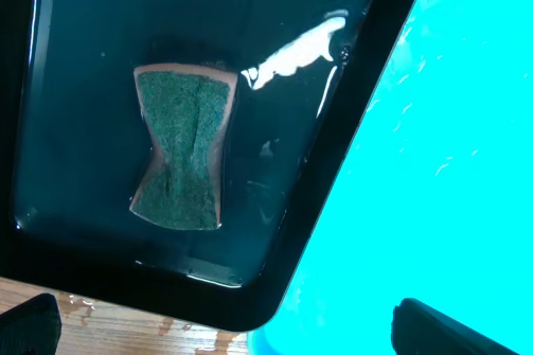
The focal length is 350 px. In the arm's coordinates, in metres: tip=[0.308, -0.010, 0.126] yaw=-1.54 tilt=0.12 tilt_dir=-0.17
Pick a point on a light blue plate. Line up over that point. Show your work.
Light blue plate: pixel (439, 232)
Going straight down, the gripper lands at: (222, 183)
Gap right in the image ≈ 0.152 m
Gap up in the image ≈ -0.040 m
Image right, in the arm's axes = (cos(yaw), sin(yaw)) = (cos(-1.54), sin(-1.54)) = (0.031, -1.000)
Image up, in the arm's axes = (-sin(yaw), cos(yaw)) = (1.000, 0.031)
Move = gap right × image right + gap up × image up = 0.152 × (0.031, -1.000) + (-0.040) × (1.000, 0.031) = (-0.035, -0.153) m
Target = tip + move = (0.308, -0.010) + (-0.035, -0.153) = (0.273, -0.163) m
Distance to move = √((-0.035)² + (-0.153)²) = 0.157 m
Lined up before moving (within 0.02 m)? 0.157 ≥ 0.02, so no
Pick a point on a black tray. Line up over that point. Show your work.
Black tray: pixel (208, 279)
Going straight down, the gripper lands at: (222, 183)
Gap right in the image ≈ -0.009 m
Gap up in the image ≈ -0.076 m
Image right, in the arm's axes = (cos(yaw), sin(yaw)) = (cos(-1.54), sin(-1.54)) = (0.031, -1.000)
Image up, in the arm's axes = (-sin(yaw), cos(yaw)) = (1.000, 0.031)
Move = gap right × image right + gap up × image up = -0.009 × (0.031, -1.000) + (-0.076) × (1.000, 0.031) = (-0.076, 0.007) m
Target = tip + move = (0.308, -0.010) + (-0.076, 0.007) = (0.232, -0.003) m
Distance to move = √((-0.076)² + 0.007²) = 0.076 m
Lined up before moving (within 0.02 m)? 0.076 ≥ 0.02, so no
